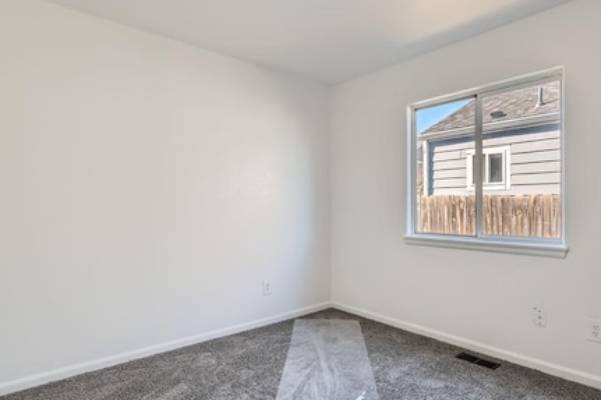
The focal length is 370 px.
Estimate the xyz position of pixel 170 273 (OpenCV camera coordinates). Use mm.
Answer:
(-964, 558, 2860)

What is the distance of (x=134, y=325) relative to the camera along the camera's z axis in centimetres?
269

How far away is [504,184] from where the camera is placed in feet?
8.64

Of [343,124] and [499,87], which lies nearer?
[499,87]

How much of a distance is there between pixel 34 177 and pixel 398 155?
2.66m

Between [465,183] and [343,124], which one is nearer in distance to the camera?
[465,183]

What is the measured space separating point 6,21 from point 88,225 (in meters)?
1.26

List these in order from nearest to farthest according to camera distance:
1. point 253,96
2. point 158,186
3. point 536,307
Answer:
point 536,307, point 158,186, point 253,96

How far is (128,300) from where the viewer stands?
268cm

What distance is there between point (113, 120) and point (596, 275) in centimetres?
322

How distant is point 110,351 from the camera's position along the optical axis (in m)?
2.59

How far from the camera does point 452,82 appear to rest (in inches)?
113

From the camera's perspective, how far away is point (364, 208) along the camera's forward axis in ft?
11.7

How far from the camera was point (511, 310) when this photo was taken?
2.49 meters

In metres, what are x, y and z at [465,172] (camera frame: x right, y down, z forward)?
(1.31, -0.22, 2.89)

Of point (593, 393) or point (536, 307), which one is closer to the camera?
point (593, 393)

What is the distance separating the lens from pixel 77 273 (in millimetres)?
2487

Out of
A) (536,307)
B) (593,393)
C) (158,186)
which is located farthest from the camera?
(158,186)

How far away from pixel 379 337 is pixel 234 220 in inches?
60.8

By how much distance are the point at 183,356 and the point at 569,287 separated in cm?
262

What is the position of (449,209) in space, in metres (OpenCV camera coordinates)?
(1.23, 0.08, 2.99)

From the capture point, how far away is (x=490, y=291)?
8.55ft

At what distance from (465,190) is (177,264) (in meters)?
2.31
